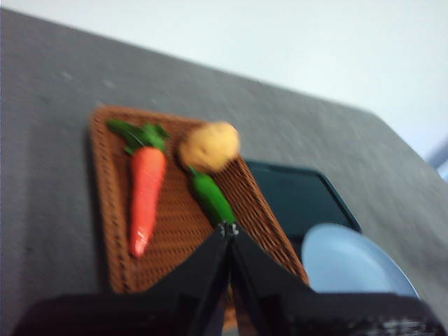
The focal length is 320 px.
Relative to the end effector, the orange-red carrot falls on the left.
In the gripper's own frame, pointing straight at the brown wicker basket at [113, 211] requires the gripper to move down.
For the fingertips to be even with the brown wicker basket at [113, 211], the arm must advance 5.5 in.
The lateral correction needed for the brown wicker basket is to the left.
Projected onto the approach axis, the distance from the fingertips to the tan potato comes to 10.9 in.
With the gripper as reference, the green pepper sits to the left.
